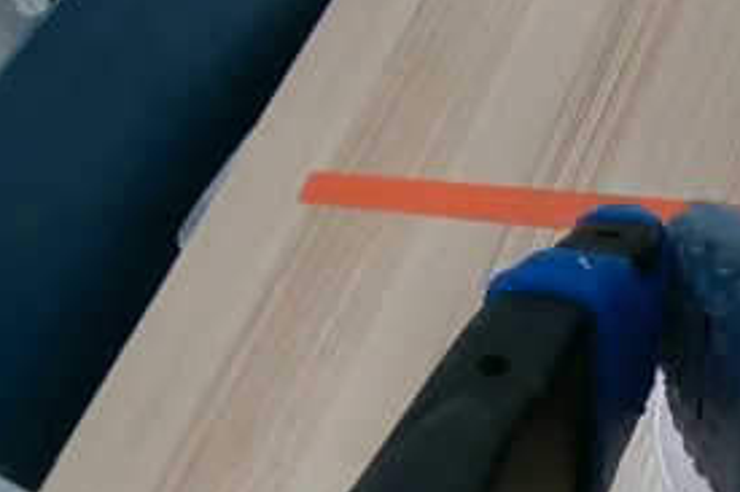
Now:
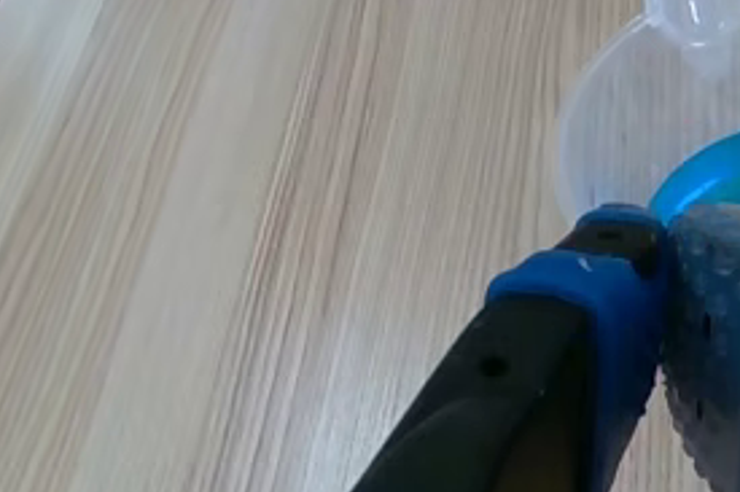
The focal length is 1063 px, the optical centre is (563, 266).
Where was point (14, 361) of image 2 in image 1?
[450, 28]
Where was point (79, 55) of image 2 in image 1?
out of view
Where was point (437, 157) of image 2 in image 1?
out of view
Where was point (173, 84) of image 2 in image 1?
out of view
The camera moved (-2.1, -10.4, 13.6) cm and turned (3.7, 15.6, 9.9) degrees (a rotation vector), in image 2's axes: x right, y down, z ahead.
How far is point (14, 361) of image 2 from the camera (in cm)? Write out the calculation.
In image 1: (450, 28)
Lens distortion: small
With the camera's turn undone = (450, 28) rotated by (-3.7, -15.6, -9.9) degrees = (108, 135)
Shift in y = 135 - 361 = -226 px
Pixels from centre = 135 - 266 = -131 px
Depth = (focal length * move down - pixels from centre * move ahead) / shift = (1063 * (-10.4) - (-131) * 13.6) / (-226) = (-11055.2 - (-1781.6)) / (-226) = -9273.6 / (-226) = 41.0 cm
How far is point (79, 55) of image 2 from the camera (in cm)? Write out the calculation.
In image 1: out of view, so can't triangulate
Estimated depth: about 49.6 cm
